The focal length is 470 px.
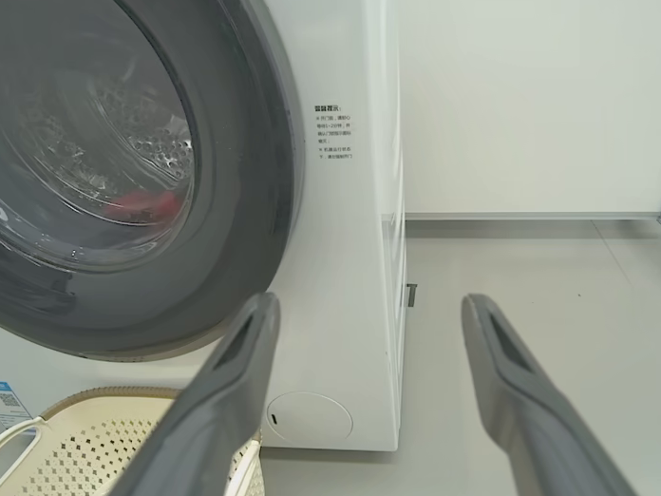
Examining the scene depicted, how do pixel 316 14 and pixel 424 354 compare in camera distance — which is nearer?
pixel 316 14

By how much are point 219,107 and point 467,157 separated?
71.1 cm

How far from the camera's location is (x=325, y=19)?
34.5cm

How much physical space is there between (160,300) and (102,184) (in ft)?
0.537

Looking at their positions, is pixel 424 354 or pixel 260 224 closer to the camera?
pixel 260 224

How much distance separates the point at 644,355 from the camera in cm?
68.5

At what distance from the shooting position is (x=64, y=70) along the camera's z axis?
1.525 feet

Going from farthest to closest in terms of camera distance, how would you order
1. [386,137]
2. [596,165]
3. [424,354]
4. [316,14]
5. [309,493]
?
[596,165] > [424,354] > [309,493] > [386,137] > [316,14]

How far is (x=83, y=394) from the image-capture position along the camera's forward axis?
544 mm

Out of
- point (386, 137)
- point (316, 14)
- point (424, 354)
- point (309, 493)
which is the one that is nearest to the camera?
point (316, 14)

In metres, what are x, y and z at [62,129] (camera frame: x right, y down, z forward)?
(-0.280, -0.122, 0.506)

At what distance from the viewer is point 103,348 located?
18.88 inches

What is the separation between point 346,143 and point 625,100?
2.460 feet

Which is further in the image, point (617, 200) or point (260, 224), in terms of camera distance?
point (617, 200)

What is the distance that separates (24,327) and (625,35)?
101.3 centimetres

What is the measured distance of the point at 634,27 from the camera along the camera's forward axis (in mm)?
814

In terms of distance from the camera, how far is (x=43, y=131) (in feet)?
1.681

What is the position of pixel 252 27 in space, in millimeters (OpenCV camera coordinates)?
(-53, -149, 335)

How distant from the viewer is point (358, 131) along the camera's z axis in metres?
0.376

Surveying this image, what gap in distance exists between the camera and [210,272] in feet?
1.396

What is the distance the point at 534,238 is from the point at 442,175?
28.2 centimetres

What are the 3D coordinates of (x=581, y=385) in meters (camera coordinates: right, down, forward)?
(0.370, 0.201, 0.647)

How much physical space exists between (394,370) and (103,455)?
15.00 inches
